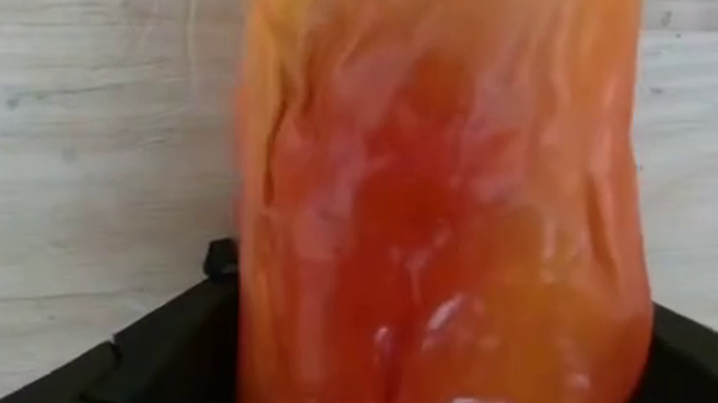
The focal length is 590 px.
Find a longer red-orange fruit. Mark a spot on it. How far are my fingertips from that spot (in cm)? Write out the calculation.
Where the fingertips would meet: pixel (397, 286), depth ≈ 11.0 cm
Longer red-orange fruit: pixel (448, 292), depth ≈ 6.3 cm
Ahead = object depth − fingertip depth = 6.3 − 11.0 = -4.7 cm
Right of the fingertips ≈ 0.1 cm
Down from the fingertips ≈ -0.7 cm
Total distance = √(ahead² + right² + down²) = √((-4.7)² + 0.1² + (-0.7)²) = 4.8 cm
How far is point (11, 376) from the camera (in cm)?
10.5
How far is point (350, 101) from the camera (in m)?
0.062
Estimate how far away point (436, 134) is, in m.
0.062
